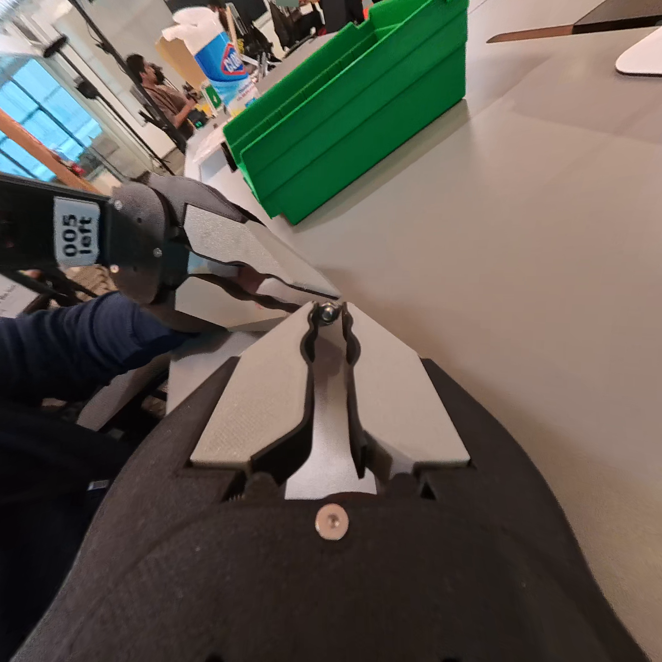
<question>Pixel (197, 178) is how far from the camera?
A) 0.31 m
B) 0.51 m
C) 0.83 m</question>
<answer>C</answer>
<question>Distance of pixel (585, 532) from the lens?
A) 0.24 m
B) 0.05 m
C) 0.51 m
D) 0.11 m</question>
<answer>D</answer>
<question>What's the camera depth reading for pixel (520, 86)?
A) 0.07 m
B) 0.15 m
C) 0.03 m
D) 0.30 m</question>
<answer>D</answer>
